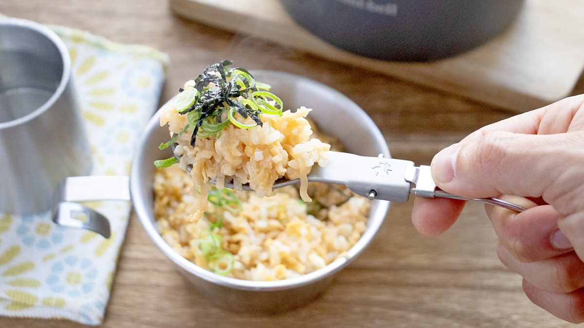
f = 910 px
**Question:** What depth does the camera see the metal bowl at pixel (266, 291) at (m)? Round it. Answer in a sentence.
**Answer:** The camera is separated from the metal bowl at pixel (266, 291) by 0.40 meters.

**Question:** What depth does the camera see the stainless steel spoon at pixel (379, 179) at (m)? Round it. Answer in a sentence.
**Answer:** The camera is separated from the stainless steel spoon at pixel (379, 179) by 0.37 meters.

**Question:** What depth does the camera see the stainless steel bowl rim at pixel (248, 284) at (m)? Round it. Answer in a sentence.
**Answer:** The camera is separated from the stainless steel bowl rim at pixel (248, 284) by 0.39 meters.

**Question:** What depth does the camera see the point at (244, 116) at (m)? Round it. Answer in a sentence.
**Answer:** The camera is separated from the point at (244, 116) by 0.37 meters.

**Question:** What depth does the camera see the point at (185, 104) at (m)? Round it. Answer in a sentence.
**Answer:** The camera is separated from the point at (185, 104) by 0.37 meters.

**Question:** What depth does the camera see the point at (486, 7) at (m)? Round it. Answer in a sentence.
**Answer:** The camera is separated from the point at (486, 7) by 0.47 meters.

